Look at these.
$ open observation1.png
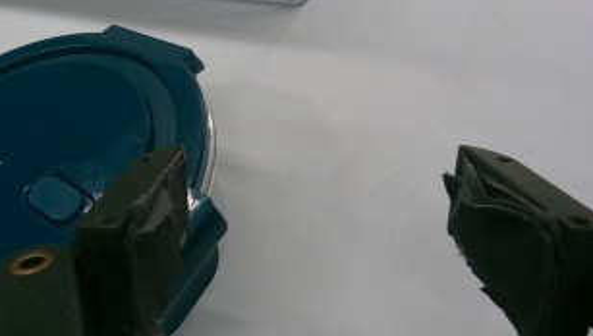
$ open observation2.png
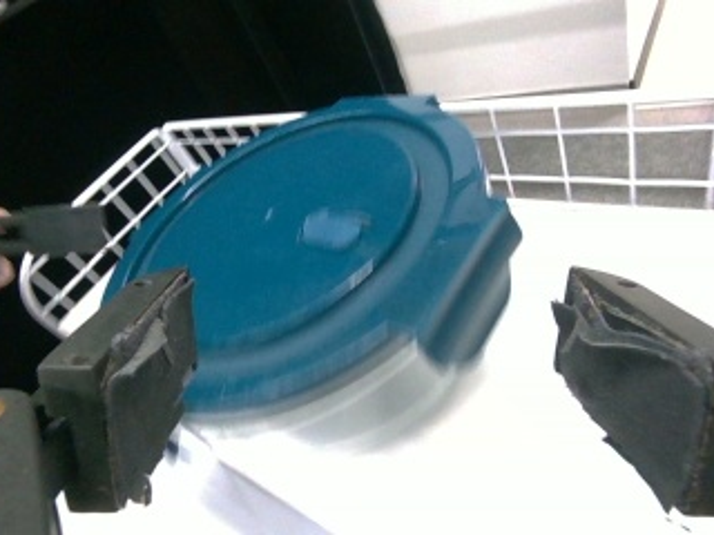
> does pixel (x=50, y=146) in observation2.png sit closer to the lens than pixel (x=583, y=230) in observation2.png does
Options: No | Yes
No
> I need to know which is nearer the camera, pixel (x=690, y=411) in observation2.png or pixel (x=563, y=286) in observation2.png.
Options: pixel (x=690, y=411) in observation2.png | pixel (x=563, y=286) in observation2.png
pixel (x=690, y=411) in observation2.png
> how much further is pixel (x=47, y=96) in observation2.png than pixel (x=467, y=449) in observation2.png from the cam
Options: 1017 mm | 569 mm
569 mm
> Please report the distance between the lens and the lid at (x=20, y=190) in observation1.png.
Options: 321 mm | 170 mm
170 mm
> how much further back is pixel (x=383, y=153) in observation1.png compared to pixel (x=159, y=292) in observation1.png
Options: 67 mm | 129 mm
129 mm
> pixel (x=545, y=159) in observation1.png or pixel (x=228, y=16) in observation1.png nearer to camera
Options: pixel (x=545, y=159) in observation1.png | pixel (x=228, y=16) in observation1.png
pixel (x=545, y=159) in observation1.png
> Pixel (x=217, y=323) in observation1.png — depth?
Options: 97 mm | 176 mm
176 mm
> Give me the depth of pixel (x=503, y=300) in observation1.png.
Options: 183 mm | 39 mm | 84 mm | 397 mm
84 mm
